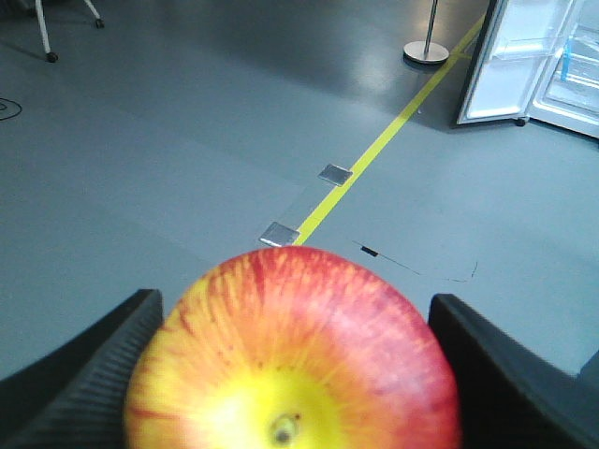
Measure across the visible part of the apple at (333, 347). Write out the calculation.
Real size ≈ 6.1 cm
Edges: (147, 347), (439, 347)
Size in pixels = 439 − 147 = 292 px
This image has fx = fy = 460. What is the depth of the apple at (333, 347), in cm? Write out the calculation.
Distance = focal length × real size / size in pixels = 460 × 6.1 / 292 = 9.6 cm
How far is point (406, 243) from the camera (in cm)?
170.9
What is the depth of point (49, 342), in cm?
137.7
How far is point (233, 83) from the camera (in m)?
2.537
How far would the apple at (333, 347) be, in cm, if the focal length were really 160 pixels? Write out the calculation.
Distance = focal length × real size / size in pixels = 160 × 6.1 / 292 = 3.3 cm
